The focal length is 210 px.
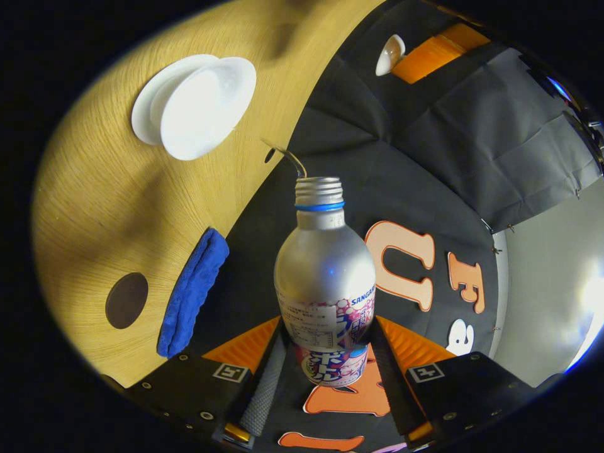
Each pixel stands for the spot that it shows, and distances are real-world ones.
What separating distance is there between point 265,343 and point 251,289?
358 millimetres

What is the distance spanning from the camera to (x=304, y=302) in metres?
0.090

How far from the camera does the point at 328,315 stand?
89 mm

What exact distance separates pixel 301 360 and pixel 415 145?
78.4 cm

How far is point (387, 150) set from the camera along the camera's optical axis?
2.039 ft

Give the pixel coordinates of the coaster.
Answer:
(127, 300)

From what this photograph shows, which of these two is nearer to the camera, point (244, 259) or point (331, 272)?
point (331, 272)

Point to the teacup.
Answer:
[199,107]

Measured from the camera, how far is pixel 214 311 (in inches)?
15.49

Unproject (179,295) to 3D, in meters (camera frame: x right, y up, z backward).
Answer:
(-0.228, -0.137, -0.298)

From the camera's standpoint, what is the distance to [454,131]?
1.818ft

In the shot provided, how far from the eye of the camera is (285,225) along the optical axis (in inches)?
20.24

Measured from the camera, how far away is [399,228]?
0.571 meters

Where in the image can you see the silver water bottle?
(326,276)

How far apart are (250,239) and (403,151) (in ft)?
2.068

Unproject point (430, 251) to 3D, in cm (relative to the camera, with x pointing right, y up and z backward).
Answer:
(42.5, -9.5, -56.6)

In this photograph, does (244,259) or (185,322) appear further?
(244,259)

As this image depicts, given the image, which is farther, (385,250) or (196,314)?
(385,250)

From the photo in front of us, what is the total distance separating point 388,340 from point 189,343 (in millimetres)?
468

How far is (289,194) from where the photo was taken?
21.67 inches
